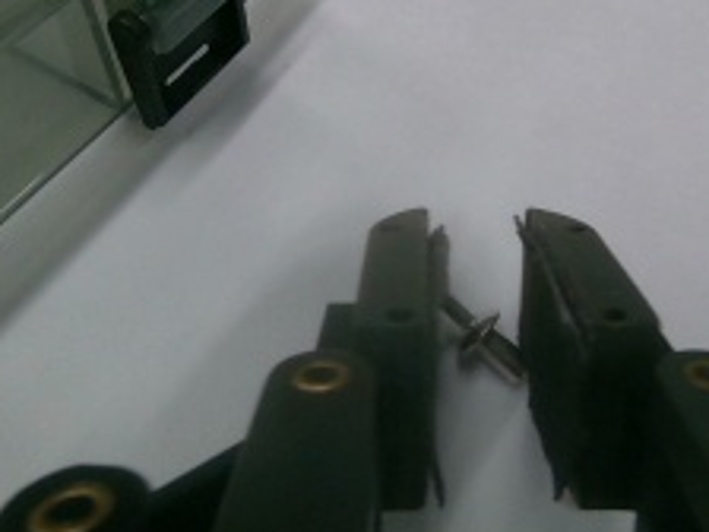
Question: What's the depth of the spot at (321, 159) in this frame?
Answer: 0.128 metres

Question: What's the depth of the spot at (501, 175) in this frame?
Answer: 0.129 metres

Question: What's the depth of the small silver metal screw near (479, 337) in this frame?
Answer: 0.101 metres

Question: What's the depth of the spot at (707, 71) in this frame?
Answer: 0.148 metres

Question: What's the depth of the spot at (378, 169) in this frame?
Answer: 0.128 metres

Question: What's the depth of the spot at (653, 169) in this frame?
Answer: 0.133 metres

